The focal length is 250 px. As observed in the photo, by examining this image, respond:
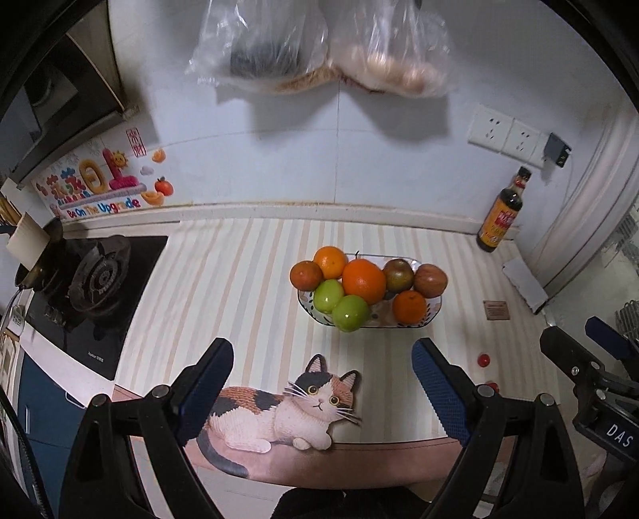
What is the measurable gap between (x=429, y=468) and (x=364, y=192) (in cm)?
55.8

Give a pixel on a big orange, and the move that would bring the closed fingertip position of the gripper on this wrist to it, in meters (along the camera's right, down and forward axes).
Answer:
[363,281], offset (0.069, -0.018, 0.264)

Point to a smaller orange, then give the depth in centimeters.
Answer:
[330,262], 43.2 centimeters

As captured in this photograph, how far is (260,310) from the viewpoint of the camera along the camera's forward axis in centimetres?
44.3

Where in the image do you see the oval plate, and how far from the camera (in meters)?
(433, 309), 0.416 meters

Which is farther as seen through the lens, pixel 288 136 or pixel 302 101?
pixel 288 136

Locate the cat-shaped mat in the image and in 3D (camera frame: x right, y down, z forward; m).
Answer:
(288, 411), at (-0.052, 0.221, 0.338)

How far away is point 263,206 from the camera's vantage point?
0.553m

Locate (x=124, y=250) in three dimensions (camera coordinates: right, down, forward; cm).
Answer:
(-49.7, -5.3, 46.7)

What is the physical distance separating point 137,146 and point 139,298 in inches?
14.17

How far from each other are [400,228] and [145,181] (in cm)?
67.4

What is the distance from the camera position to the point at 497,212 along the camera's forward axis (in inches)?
17.47

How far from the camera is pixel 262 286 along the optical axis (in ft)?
1.548

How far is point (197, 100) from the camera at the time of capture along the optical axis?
1.093 ft

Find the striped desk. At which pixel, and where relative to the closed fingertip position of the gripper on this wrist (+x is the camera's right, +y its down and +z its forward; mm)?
(239, 288), offset (-164, -1, 340)

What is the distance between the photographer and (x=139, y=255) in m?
0.516

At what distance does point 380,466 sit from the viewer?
0.281m

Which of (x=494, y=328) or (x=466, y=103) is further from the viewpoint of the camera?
(x=494, y=328)

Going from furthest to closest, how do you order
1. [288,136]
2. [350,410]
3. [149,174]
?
[149,174], [288,136], [350,410]

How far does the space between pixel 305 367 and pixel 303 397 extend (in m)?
0.053

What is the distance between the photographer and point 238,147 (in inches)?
17.01

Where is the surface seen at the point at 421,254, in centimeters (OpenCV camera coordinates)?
(22.5, -3.7, 51.9)

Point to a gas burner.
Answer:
[100, 279]
